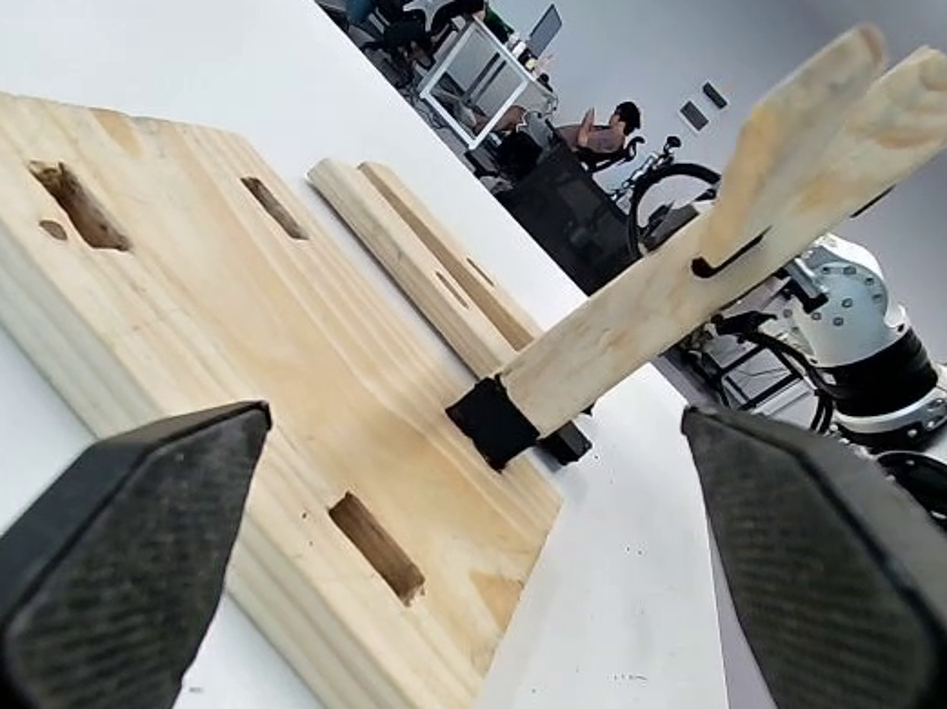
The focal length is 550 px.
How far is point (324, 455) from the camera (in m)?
0.174
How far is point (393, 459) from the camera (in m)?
0.200
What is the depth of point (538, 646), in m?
0.231
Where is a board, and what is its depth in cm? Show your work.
Pixel: (160, 273)
Endpoints: (16, 97), (492, 653)
Span in pixels = sqrt((492 - 16)^2 + (653 - 97)^2) = 732 px
Physical span: about 23.6 cm
Distance from the camera = focal length * physical span / span in pixels = 550 * 23.6 / 732 = 17.7 cm
